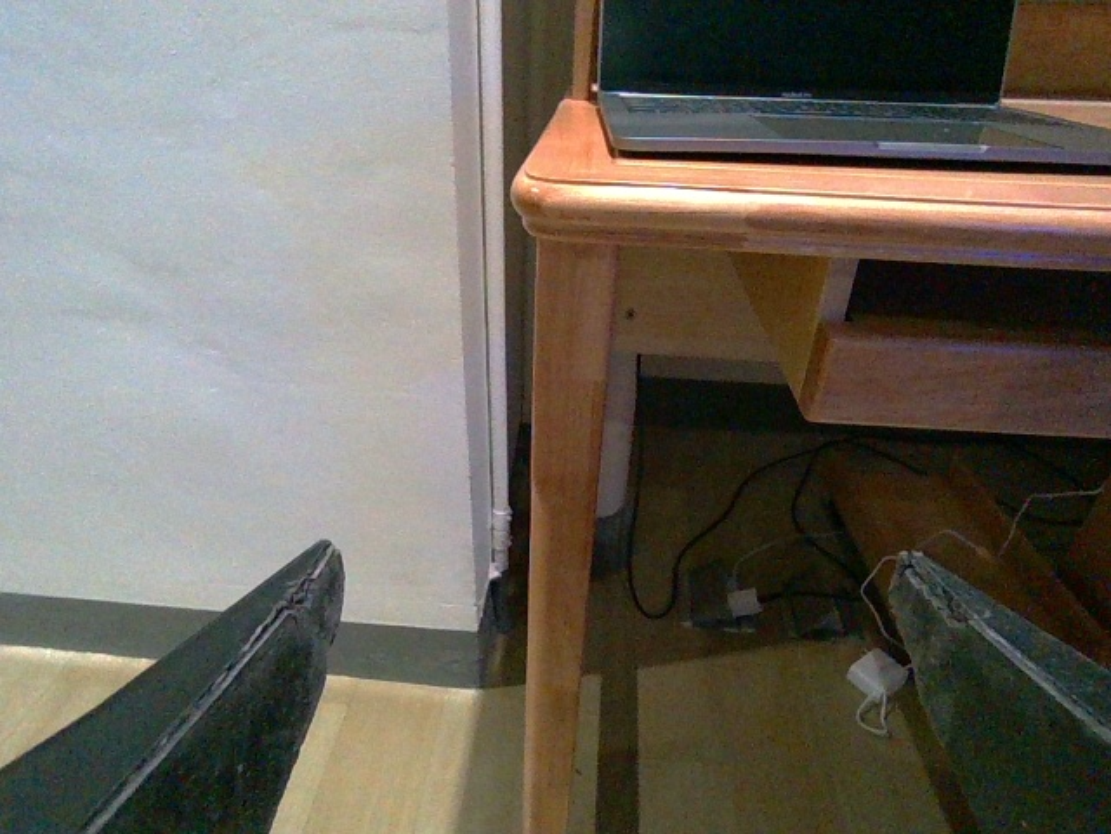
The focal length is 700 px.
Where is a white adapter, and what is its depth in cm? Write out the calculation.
Pixel: (877, 676)
Opposite edges: (863, 691), (892, 658)
Size in the image = sqrt((892 - 863)^2 + (691 - 658)^2) = 44 px
Actual size: about 6.0 cm
Depth = focal length * actual size / size in the image = 700 * 6.0 / 44 = 95.5 cm
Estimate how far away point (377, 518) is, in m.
0.797
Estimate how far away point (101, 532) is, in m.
0.826
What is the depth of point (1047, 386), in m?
0.312
